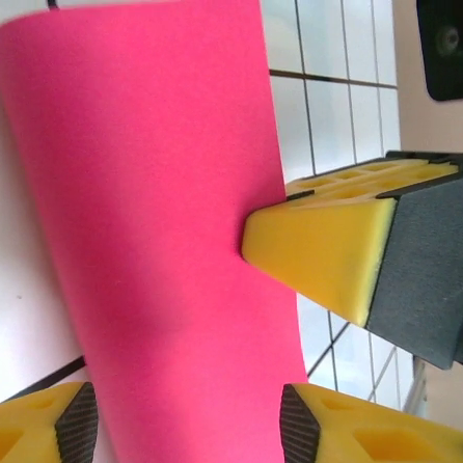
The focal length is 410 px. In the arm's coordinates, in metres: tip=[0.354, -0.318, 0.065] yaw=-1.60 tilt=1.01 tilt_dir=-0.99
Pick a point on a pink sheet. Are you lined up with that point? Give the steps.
Pink sheet: at (139, 104)
Where the gripper would land if lowered straight down: (48, 366)
Offset right in the image ~ -0.005 m (measured in the arm's xy plane; from this camera angle, the point appears right of the landing spot)
Offset up in the image ~ 0.070 m
Image right, in the arm's axes = (cos(yaw), sin(yaw)) = (cos(-1.60), sin(-1.60)) = (-0.029, -1.000)
Image up, in the arm's axes = (-sin(yaw), cos(yaw)) = (1.000, -0.029)
Move = offset right * image right + offset up * image up = -0.005 * (-0.029, -1.000) + 0.070 * (1.000, -0.029) = (0.070, 0.003) m
New position = tip + move = (0.354, -0.318) + (0.070, 0.003) = (0.424, -0.315) m
Length of the move = sqrt(0.070**2 + 0.003**2) = 0.070 m
Lined up (within 0.02 m)? 0.070 >= 0.02, so no
